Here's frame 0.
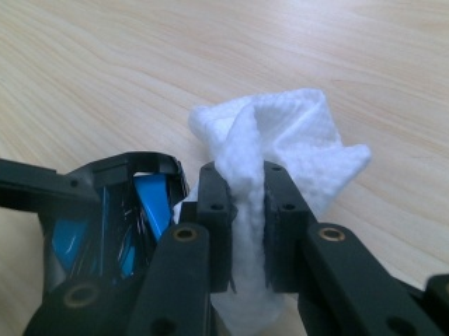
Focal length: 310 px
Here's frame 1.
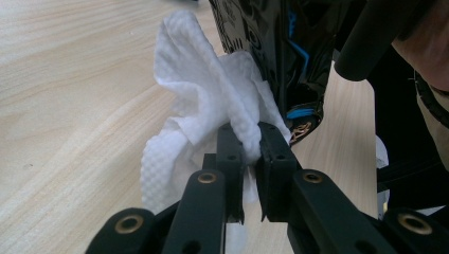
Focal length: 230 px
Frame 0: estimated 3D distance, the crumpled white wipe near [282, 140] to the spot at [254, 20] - 16.0cm
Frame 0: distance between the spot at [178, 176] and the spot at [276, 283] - 6.5cm
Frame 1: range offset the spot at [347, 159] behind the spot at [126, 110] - 9.2cm
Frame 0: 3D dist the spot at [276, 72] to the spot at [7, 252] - 18.5cm
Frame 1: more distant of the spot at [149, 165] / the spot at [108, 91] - the spot at [108, 91]
